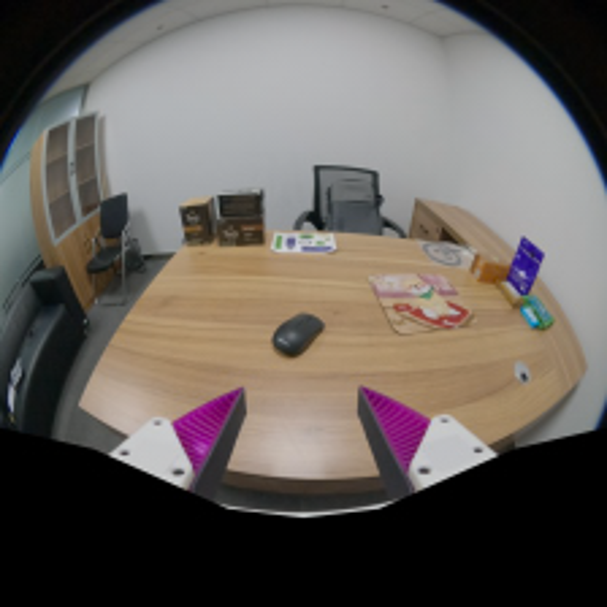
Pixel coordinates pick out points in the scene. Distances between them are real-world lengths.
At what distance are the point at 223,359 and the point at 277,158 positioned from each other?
166.9cm

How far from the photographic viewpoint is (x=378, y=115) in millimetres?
1283

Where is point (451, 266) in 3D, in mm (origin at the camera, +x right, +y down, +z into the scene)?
(489, -118, 673)

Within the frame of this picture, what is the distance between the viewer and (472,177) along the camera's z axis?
1.226 m

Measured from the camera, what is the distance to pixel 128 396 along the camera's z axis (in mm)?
301

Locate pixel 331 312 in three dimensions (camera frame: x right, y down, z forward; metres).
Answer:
(0.059, 0.022, 0.494)

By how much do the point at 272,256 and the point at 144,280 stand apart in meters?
1.783

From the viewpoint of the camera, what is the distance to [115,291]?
5.469 feet

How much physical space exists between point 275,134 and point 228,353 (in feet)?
5.551

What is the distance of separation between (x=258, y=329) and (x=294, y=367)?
0.112 meters

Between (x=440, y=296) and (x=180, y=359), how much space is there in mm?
613

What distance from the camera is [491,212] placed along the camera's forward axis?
110.8cm

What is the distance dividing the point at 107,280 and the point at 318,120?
2.361 m

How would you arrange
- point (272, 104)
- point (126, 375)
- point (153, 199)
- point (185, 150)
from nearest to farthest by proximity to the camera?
1. point (126, 375)
2. point (272, 104)
3. point (185, 150)
4. point (153, 199)

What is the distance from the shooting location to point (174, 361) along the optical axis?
1.235 feet

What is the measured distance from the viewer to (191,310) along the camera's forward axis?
486 mm

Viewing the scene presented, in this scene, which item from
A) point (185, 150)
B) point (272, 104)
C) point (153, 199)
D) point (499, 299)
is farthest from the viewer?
point (153, 199)

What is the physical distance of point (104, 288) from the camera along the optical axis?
1673 mm

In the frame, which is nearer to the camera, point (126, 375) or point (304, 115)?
point (126, 375)

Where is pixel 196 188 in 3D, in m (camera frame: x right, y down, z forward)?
(-0.901, -0.957, 1.676)

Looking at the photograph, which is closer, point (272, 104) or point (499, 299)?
point (499, 299)

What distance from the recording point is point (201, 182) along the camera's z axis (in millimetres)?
1652
